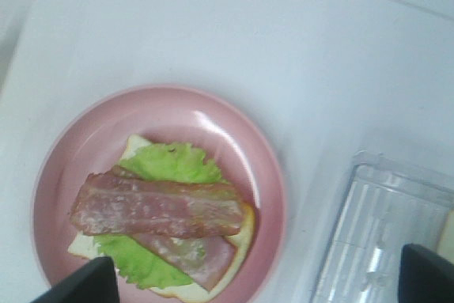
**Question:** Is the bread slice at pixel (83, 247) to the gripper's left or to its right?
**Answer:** Left.

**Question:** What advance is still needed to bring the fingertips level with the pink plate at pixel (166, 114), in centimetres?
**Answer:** 23.9 centimetres.

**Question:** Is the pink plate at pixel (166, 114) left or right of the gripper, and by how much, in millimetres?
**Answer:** 70 millimetres left.

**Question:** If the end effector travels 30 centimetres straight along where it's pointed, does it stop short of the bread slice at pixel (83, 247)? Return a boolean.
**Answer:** False

